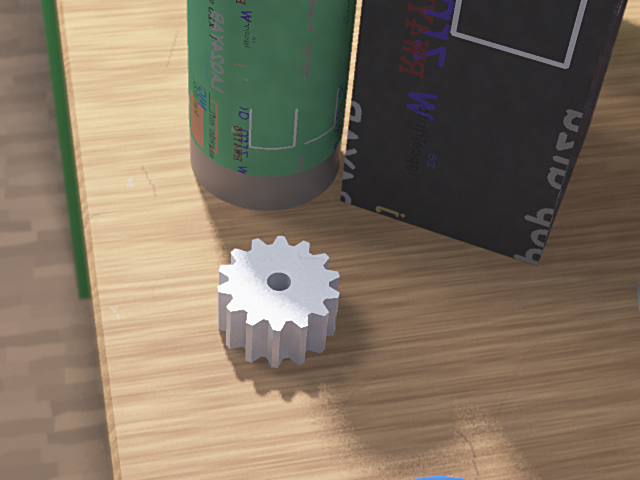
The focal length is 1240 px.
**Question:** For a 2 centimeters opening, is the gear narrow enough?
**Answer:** No

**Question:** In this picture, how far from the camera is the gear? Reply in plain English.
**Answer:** Seen from the camera, the gear lies at a depth of 33.7 centimeters.

